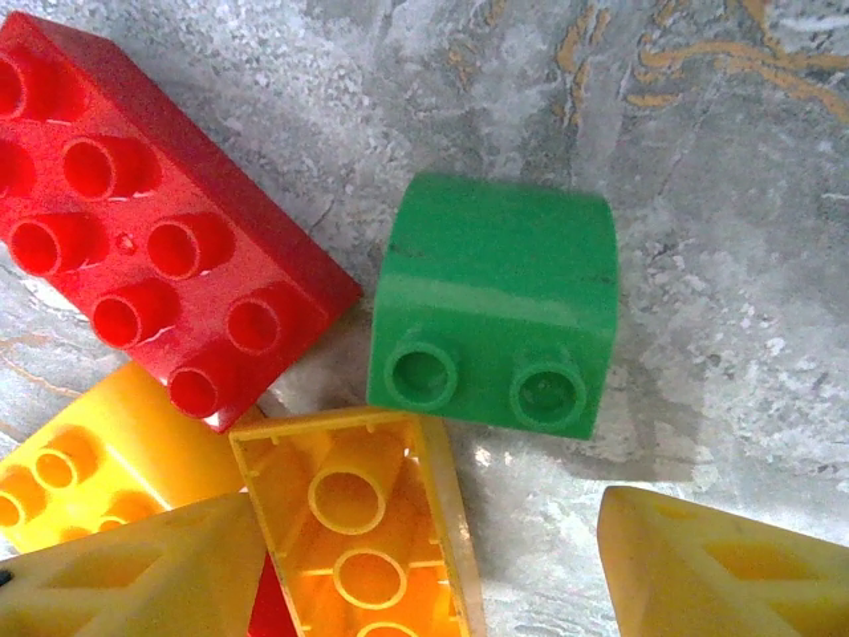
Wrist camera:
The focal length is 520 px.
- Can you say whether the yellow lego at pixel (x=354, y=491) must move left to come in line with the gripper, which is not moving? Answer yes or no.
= No
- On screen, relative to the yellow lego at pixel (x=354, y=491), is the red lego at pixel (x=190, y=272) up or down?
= up
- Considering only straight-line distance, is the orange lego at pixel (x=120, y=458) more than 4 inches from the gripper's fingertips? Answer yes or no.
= No
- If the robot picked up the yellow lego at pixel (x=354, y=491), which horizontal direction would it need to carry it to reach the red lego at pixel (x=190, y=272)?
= left
